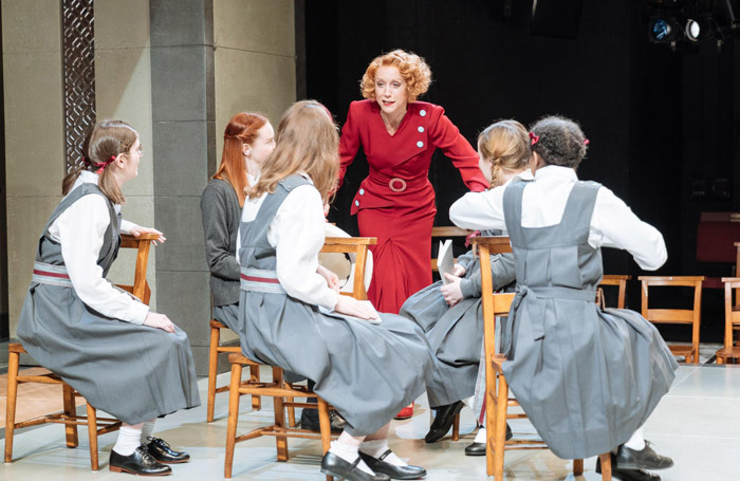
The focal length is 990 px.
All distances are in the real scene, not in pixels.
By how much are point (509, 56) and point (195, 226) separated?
3081mm

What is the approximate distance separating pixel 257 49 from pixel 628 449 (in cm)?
334

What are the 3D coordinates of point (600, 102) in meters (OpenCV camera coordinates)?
(1.69, -1.01, 7.23)

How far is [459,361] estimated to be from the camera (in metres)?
3.46

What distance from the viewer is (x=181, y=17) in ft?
16.6

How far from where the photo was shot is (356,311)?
3070 millimetres

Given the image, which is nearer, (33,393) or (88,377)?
(88,377)

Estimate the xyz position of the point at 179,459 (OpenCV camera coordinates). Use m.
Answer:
(-0.66, 0.75, 3.41)

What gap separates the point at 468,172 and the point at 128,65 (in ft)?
6.66

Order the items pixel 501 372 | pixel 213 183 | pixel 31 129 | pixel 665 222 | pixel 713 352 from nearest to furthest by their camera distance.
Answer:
pixel 501 372
pixel 213 183
pixel 31 129
pixel 713 352
pixel 665 222

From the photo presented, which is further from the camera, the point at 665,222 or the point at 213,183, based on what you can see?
the point at 665,222

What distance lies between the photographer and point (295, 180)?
3.06 metres

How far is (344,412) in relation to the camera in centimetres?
292

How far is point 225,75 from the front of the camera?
5195mm

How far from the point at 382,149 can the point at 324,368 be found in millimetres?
1479

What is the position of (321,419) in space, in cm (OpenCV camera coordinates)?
(-15, 54, 300)

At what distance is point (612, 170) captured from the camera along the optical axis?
7.28m

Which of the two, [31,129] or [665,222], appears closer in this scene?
[31,129]

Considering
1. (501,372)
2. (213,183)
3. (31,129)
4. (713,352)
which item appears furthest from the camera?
(713,352)

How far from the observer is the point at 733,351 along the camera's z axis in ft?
18.1

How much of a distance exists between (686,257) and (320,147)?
6922 mm

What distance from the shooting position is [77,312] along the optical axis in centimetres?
331

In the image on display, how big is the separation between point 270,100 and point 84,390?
2.68 meters
